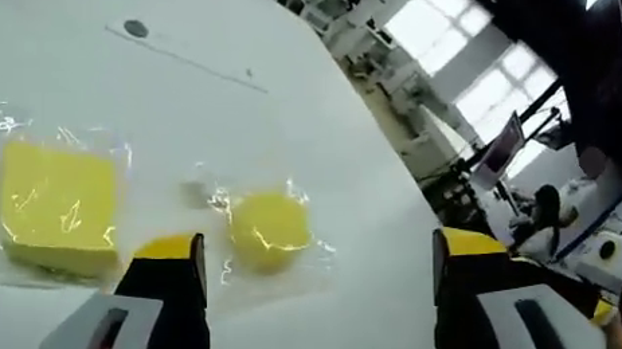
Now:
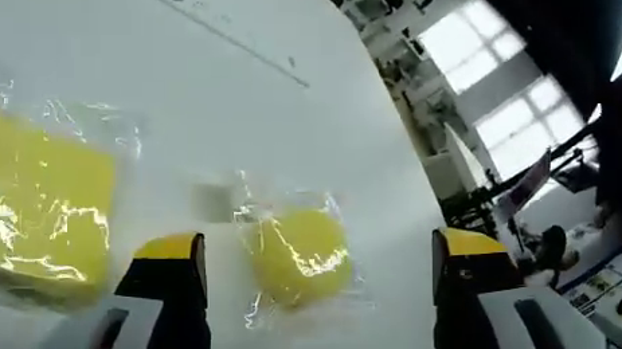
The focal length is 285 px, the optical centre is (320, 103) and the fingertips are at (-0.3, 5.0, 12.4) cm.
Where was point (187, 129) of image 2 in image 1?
[165, 139]
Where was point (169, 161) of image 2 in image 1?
[155, 165]
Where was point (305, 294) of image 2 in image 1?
[274, 261]
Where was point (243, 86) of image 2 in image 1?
[208, 100]
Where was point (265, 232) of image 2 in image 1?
[234, 213]
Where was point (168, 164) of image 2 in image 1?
[154, 167]
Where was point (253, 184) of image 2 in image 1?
[223, 178]
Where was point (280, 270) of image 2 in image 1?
[249, 242]
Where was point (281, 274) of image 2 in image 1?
[250, 245]
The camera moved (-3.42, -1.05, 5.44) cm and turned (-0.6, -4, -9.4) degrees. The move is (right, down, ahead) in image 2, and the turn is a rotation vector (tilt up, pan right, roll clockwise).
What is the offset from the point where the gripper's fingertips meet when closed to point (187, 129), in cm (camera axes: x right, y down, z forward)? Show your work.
Same point in image 1: (165, 139)
Lens distortion: large, but it has little effect on this depth
Without the rotation = (165, 139) rotated by (0.6, 4, 9.4) degrees = (187, 112)
Disparity in y = 112 - 129 = -17 px
Pixels from centre = 112 - 103 = 9 px
Depth = (focal length * move down - pixels from centre * move ahead) / disparity = (285 * (-1.05) - 9 * 5.44) / (-17) = (-299.25 - 48.96) / (-17) = -348.21 / (-17) = 20.5 cm
Right of the camera ≈ -10.4 cm
Down from the camera ≈ 2.0 cm
From the fingertips = (right, down, depth) - fingertips = (-10.4, 2.0, 20.5) - (-0.3, 5.0, 12.4) = (-10.1, -3.0, 8.1) cm
Would closing now pinch that exact spot? no
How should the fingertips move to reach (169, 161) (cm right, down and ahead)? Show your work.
Same point in image 1: (155, 165)
Lens distortion: large, but it has little effect on this depth
Without the rotation = (155, 165) rotated by (0.6, 4, 9.4) degrees = (174, 135)
Disparity in y = 135 - 161 = -26 px
Pixels from centre = 135 - 103 = 32 px
Depth = (focal length * move down - pixels from centre * move ahead) / disparity = (285 * (-1.05) - 32 * 5.44) / (-26) = (-299.25 - 174.08) / (-26) = -473.33 / (-26) = 18.2 cm
Right of the camera ≈ -10.8 cm
Down from the camera ≈ 4.2 cm
From the fingertips = (right, down, depth) - fingertips = (-10.8, 4.2, 18.2) - (-0.3, 5.0, 12.4) = (-10.5, -0.8, 5.8) cm
Would closing now pinch that exact spot? no
